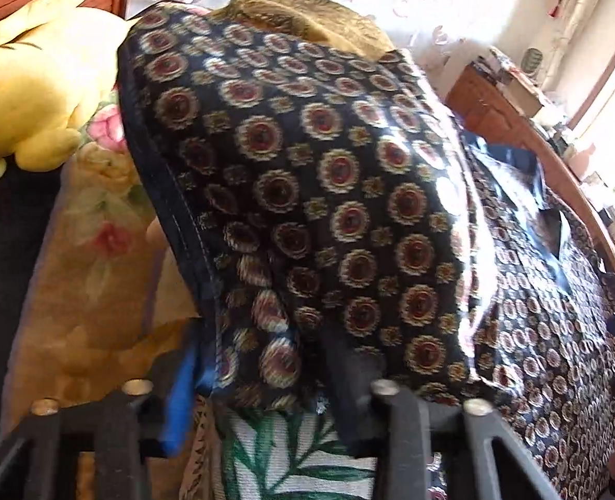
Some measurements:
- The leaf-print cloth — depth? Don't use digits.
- Ninety-four millimetres.
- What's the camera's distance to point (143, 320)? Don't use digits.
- Three hundred twenty-one millimetres.
